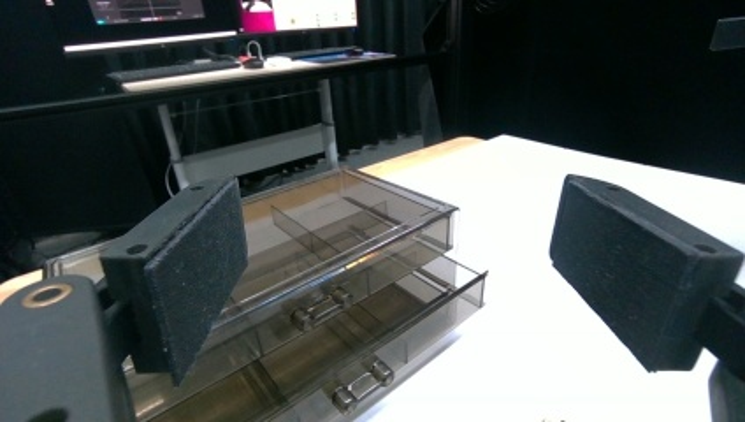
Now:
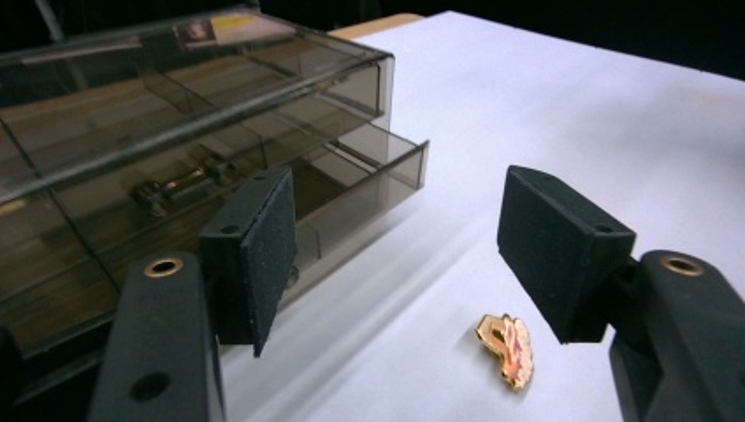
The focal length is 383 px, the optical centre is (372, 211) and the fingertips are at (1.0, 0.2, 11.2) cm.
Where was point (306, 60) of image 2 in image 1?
[394, 207]
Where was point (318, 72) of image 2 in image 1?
[407, 224]
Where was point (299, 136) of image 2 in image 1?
[389, 263]
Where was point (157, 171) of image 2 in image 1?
[303, 298]
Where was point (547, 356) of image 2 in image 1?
out of view
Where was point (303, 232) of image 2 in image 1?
[396, 342]
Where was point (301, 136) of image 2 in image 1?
[391, 263]
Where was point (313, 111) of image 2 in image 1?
[402, 249]
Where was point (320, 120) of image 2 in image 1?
[404, 250]
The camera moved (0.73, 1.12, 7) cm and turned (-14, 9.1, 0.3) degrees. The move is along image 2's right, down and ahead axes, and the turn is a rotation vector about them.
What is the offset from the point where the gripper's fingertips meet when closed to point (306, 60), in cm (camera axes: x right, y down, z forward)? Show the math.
Match in image 1: (394, 207)
Lens distortion: small
With the camera's turn undone = (394, 207) rotated by (14, -9.1, -0.3) degrees = (332, 111)
Shift in y = 111 - 60 = 51 px
Pixels from centre = 111 - 211 = -100 px
Depth = (focal length · move down - pixels from centre · move ahead) / shift = (383 · 1.12 - (-100) · 7) / 51 = (428.96 - (-700)) / 51 = 1128.96 / 51 = 22.1 cm
Right of the camera = (x - centre x) · depth / focal length = (306 - 372) · 22.1 / 383 = -3.8 cm
Down from the camera = (y - centre y) · depth / focal length = (60 - 211) · 22.1 / 383 = -8.7 cm
From the fingertips = (right, down, depth) - fingertips = (-3.8, -8.7, 22.1) - (1.0, 0.2, 11.2) = (-4.8, -8.9, 10.9) cm
Would the fingertips close on that exact spot? no
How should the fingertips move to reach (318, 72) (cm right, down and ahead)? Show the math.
Match in image 1: (407, 224)
Lens distortion: small
With the camera's turn undone = (407, 224) rotated by (14, -9.1, -0.3) degrees = (346, 129)
Shift in y = 129 - 72 = 57 px
Pixels from centre = 129 - 211 = -82 px
Depth = (focal length · move down - pixels from centre · move ahead) / shift = (383 · 1.12 - (-82) · 7) / 57 = (428.96 - (-574)) / 57 = 1002.96 / 57 = 17.6 cm
Right of the camera = (x - centre x) · depth / focal length = (318 - 372) · 17.6 / 383 = -2.5 cm
Down from the camera = (y - centre y) · depth / focal length = (72 - 211) · 17.6 / 383 = -6.4 cm
From the fingertips = (right, down, depth) - fingertips = (-2.5, -6.4, 17.6) - (1.0, 0.2, 11.2) = (-3.5, -6.6, 6.4) cm
Would the fingertips close on that exact spot? no
